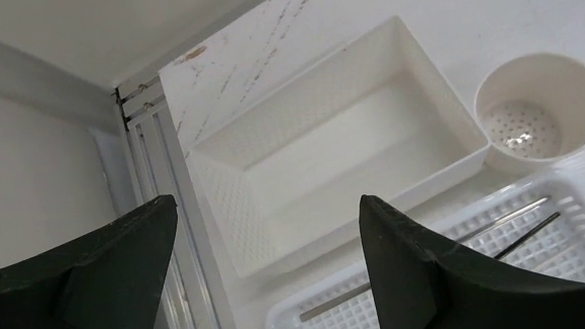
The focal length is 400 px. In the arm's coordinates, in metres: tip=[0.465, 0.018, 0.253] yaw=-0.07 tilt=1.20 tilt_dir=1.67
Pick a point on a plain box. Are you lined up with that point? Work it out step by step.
Plain box: at (348, 145)
Going straight down, the gripper lands at: (375, 241)
Offset right in the picture ≈ -0.019 m
Offset up in the picture ≈ 0.092 m
Picture right, in the arm's axes = (cos(yaw), sin(yaw)) = (cos(-0.07), sin(-0.07)) = (0.998, -0.070)
Picture up, in the arm's axes = (-sin(yaw), cos(yaw)) = (0.070, 0.998)
Move = offset right * picture right + offset up * picture up = -0.019 * (0.998, -0.070) + 0.092 * (0.070, 0.998) = (-0.013, 0.093) m
Target = tip + move = (0.465, 0.018) + (-0.013, 0.093) = (0.452, 0.111) m
Length of the move = sqrt((-0.013)^2 + 0.093^2) = 0.094 m
Lined up (within 0.02 m)? 0.094 >= 0.02, so no
